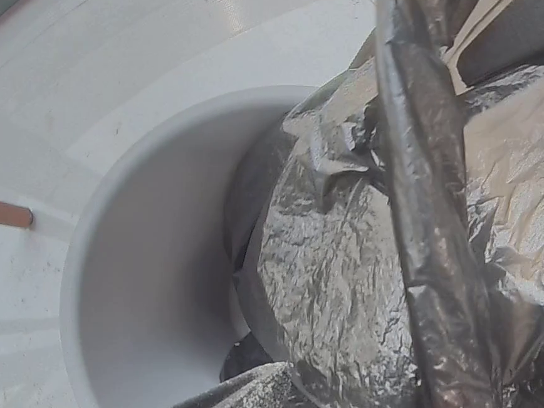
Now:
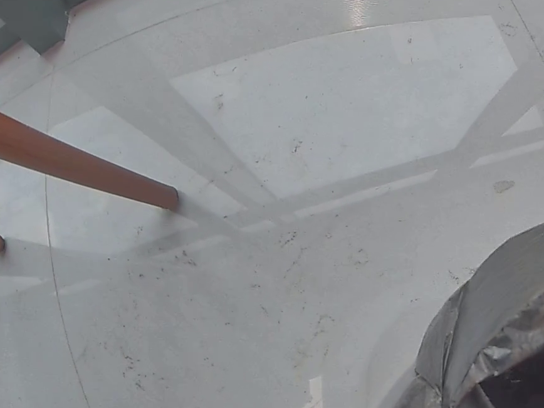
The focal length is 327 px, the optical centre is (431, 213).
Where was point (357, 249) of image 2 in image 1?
hidden
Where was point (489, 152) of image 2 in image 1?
[303, 71]
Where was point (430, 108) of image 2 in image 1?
[234, 51]
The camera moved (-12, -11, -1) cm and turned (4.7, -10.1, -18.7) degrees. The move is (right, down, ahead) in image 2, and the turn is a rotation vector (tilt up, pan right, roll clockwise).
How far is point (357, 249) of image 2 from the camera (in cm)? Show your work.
Match in image 1: hidden, so can't triangulate
Depth: about 38.8 cm
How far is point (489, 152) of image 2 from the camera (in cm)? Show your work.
Match in image 1: (303, 71)
Lens distortion: too large to triangulate
Depth: about 46.0 cm
